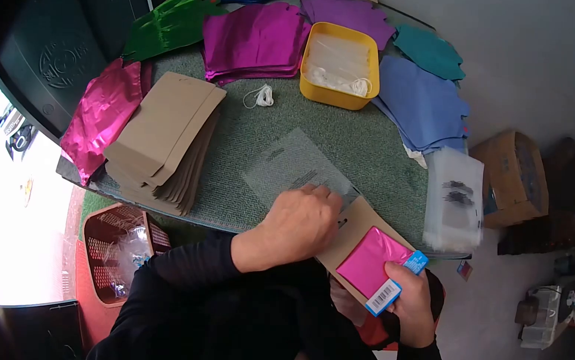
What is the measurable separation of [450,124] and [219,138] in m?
0.47

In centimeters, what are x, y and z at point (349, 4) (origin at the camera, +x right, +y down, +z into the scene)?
(15.3, -50.6, 49.7)

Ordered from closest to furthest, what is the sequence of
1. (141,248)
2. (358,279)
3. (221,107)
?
(358,279) < (221,107) < (141,248)

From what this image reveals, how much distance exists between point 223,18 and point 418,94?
0.47 m

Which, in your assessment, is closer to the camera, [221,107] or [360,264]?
[360,264]

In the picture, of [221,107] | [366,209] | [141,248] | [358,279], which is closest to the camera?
[358,279]

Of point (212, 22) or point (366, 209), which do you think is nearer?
point (366, 209)

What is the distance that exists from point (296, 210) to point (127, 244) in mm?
1055

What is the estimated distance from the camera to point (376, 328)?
58.0cm

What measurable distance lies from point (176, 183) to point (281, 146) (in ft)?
0.56

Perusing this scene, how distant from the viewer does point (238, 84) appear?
0.39m

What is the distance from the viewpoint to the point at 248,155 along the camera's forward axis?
1.152 feet

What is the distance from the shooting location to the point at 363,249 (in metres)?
0.30

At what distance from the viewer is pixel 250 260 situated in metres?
0.25

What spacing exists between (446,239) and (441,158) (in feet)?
0.52

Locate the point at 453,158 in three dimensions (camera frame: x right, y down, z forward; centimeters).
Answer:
(33.0, -4.6, 36.9)

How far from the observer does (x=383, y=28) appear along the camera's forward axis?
18.93 inches

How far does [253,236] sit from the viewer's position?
25.8 cm

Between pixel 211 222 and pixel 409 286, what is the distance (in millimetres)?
292

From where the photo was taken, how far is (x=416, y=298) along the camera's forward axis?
0.811 ft

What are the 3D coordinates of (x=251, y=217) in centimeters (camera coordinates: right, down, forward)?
(-5.3, 5.3, 32.6)

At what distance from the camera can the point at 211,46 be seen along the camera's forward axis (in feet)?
1.23

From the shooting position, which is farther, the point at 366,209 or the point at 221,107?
the point at 221,107
